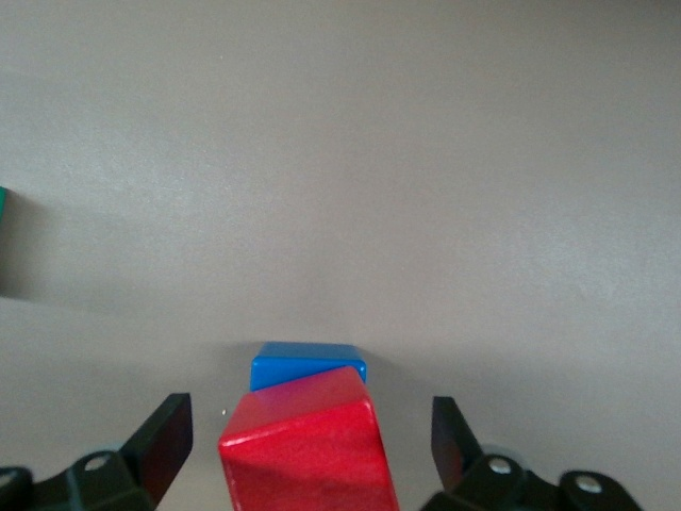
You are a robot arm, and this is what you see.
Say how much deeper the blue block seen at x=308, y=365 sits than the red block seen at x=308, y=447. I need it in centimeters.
~4.6 cm
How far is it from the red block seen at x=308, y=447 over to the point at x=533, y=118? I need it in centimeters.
~21.8 cm
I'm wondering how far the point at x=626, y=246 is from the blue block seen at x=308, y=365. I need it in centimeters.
~20.0 cm
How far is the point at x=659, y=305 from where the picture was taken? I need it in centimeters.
~24.2 cm
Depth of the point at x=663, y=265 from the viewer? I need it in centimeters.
~24.3 cm
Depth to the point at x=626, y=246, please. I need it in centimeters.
~24.2 cm
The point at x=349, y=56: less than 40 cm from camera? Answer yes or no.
Yes
